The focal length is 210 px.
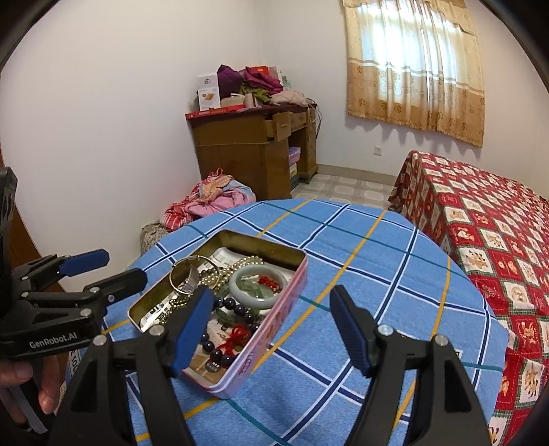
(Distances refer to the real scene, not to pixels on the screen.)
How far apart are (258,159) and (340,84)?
1317 millimetres

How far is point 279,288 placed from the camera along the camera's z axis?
0.269m

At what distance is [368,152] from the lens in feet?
6.135

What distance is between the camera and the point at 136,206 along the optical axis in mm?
1049

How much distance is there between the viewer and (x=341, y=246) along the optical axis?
324mm

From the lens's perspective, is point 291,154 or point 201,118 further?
point 291,154

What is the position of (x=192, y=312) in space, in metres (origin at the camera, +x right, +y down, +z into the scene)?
(-0.034, 0.035, 0.086)

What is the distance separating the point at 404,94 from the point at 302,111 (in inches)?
39.89

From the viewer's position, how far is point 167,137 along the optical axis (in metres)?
1.108

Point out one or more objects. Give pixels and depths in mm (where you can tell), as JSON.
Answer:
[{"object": "dark purple bead bracelet", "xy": [223, 303]}, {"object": "red cord", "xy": [237, 335]}, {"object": "jade bangle", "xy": [257, 284]}, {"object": "red patterned cover", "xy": [480, 213]}, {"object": "pink metal tin", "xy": [274, 310], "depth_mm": 199}, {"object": "round table", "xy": [394, 274], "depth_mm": 257}]

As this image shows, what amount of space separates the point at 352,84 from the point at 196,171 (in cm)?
161.9

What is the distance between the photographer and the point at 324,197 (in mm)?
1789

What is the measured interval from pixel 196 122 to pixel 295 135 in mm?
910

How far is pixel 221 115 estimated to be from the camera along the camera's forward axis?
112.0 centimetres

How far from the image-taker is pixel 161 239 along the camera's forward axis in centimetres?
37.8

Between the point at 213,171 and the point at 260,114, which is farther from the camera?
the point at 213,171

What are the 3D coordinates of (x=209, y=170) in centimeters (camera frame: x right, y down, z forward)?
(-41.5, -45.4, 141.1)

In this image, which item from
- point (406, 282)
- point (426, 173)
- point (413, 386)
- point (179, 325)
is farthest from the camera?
point (426, 173)
